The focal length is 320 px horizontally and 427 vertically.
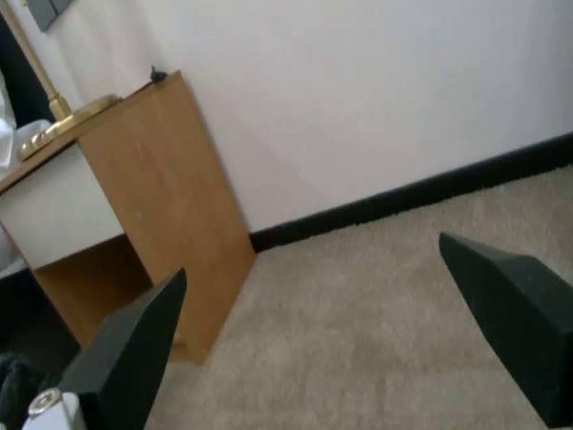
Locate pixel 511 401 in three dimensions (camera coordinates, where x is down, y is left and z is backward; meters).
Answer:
(0.166, -0.268, -0.376)

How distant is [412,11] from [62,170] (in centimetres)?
68.5

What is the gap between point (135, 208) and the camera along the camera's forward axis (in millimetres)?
623

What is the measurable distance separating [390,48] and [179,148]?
488mm

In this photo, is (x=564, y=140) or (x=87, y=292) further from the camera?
(x=87, y=292)

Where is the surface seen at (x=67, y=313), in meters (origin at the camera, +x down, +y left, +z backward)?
(0.191, 0.562, -0.828)

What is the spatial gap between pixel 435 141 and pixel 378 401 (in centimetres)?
41.9

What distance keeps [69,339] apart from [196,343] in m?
0.57

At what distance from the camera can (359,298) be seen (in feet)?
2.01

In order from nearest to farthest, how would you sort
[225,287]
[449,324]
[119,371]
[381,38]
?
[119,371] < [449,324] < [381,38] < [225,287]

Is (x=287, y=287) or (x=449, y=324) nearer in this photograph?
(x=449, y=324)

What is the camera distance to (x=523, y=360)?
8.5cm

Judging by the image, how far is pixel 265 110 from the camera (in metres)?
0.77

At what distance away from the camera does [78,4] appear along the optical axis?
829 mm

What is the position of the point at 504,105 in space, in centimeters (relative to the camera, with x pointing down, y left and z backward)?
(-15.6, -41.5, -59.3)

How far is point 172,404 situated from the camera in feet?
2.14

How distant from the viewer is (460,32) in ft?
1.87

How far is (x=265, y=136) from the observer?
79.4cm

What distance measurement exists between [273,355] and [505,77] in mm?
583

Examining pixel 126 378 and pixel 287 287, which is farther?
pixel 287 287

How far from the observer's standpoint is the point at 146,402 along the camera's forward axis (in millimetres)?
94

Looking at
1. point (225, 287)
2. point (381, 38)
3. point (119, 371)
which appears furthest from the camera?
point (225, 287)

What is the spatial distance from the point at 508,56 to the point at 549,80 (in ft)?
0.26
